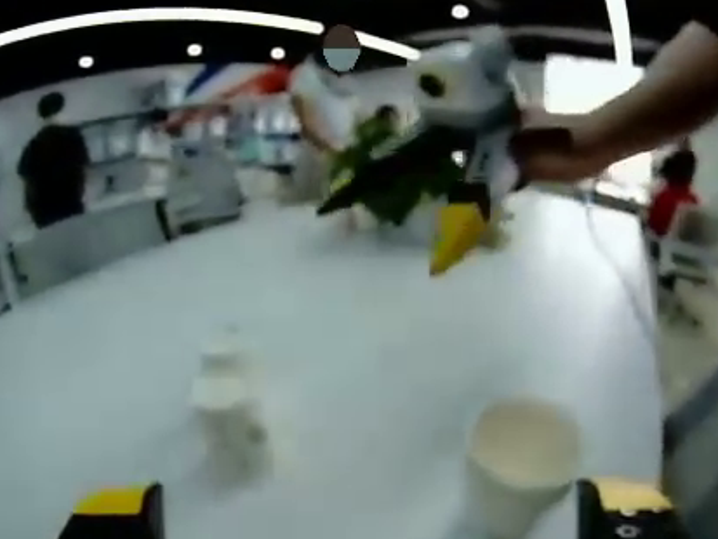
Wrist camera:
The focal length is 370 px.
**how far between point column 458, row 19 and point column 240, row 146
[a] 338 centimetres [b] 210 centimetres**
[a]

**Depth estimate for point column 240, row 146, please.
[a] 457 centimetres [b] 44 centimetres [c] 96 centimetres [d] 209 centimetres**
[a]

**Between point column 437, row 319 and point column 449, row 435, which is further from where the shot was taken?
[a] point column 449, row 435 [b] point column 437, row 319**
[b]

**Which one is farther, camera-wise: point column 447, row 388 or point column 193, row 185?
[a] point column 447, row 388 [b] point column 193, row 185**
[b]

